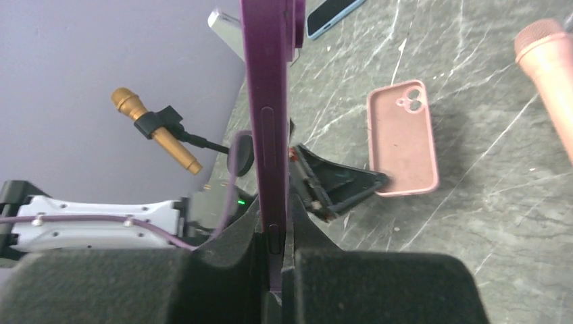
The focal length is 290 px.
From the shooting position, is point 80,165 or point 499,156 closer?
point 499,156

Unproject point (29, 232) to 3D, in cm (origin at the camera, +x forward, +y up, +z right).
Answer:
(33.2, -8.2, -30.0)

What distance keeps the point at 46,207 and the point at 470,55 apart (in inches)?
22.77

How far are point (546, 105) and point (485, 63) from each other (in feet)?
0.344

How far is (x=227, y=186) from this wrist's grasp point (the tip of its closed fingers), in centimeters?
18.0

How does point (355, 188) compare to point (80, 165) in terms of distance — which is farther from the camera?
point (80, 165)

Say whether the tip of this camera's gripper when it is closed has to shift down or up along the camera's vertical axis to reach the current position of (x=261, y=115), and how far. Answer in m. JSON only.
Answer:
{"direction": "up", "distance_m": 0.029}

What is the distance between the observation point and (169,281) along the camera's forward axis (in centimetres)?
3.1

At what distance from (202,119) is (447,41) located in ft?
2.125

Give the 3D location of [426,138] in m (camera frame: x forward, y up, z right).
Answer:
(0.351, 0.027, 0.161)

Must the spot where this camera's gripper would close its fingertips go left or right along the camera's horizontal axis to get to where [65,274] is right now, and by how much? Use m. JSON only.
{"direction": "left", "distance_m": 0.019}

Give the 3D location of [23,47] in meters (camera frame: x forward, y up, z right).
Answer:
(0.594, 0.231, -0.549)

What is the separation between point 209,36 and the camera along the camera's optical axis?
82.1 cm

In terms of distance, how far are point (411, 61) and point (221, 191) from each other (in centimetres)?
35.8

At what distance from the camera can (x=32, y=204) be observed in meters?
0.346

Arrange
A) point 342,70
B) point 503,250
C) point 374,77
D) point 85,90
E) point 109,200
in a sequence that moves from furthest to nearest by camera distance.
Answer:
point 109,200, point 85,90, point 342,70, point 374,77, point 503,250

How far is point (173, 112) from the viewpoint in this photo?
0.642 meters

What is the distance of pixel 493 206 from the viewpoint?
0.334 m

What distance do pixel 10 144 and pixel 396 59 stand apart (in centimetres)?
78.3

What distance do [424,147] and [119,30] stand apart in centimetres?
72.4

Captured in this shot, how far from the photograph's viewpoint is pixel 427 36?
0.455 m

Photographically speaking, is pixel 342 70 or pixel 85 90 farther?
pixel 85 90

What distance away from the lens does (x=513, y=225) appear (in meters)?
0.317

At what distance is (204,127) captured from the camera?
0.856 metres

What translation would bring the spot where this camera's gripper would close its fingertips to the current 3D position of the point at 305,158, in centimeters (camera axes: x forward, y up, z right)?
(22.6, 2.2, 2.4)

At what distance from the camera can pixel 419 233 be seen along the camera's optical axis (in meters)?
0.386

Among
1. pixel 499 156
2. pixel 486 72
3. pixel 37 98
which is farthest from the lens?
pixel 37 98
